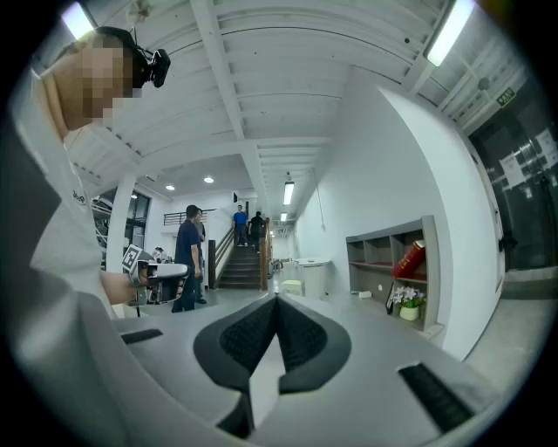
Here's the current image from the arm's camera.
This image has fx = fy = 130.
Please report the distance between the lens and the point at (248,253). Answer in a sentence. In this image, the depth of the point at (248,253) is roughly 13.1 ft.
What's the distance from my viewpoint to the point at (331,181)? Tell me briefly. The scene depth at the point at (331,181) is 5.9 ft.
Between the point at (343,176) and the point at (247,289), which is further from where the shot was taken? Answer in a sentence. When the point at (247,289) and the point at (343,176) are compared by camera distance, the farther is the point at (247,289).
Checking: how far is the point at (161,218) from my camera right now? Answer in a sentence. The z-distance from the camera to the point at (161,218) is 20.0 ft.
Q: distance between the point at (295,141) and the point at (343,176)? Answer in a sentence. The direct distance between the point at (295,141) and the point at (343,176) works out to 2.6 ft.
From the camera, how far is the point at (295,141)? Tell me briefly. The point at (295,141) sits 5.4 ft from the camera.
Find the distance between the point at (331,181) and the point at (161,218). Answer in a sentence. The point at (331,181) and the point at (161,218) sit about 28.5 ft from each other.
What's the distance to the point at (355,264) from the camera position? Answer in a sentence. The camera is separated from the point at (355,264) by 4.0 ft.
